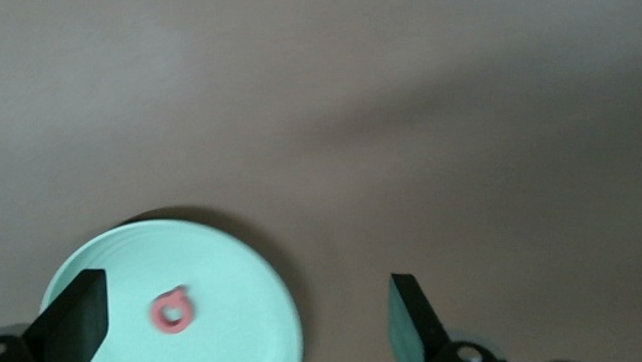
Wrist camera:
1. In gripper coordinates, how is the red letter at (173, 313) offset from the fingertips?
left by 0.074 metres, down by 0.113 metres and forward by 0.206 metres
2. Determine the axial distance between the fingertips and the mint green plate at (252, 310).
about 0.203 metres
